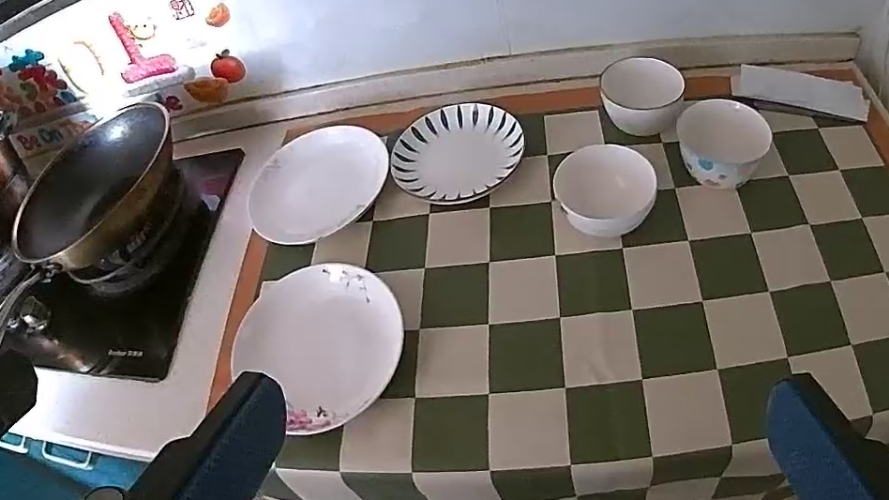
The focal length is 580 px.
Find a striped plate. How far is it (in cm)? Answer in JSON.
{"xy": [458, 152], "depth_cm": 75.0}
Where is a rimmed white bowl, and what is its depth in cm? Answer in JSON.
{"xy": [640, 96], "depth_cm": 74.9}
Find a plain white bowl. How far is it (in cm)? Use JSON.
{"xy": [606, 189], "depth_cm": 65.5}
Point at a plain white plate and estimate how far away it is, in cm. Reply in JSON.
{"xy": [317, 182], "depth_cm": 75.0}
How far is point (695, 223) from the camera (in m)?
0.63
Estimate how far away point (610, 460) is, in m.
0.47
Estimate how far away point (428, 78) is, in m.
0.82
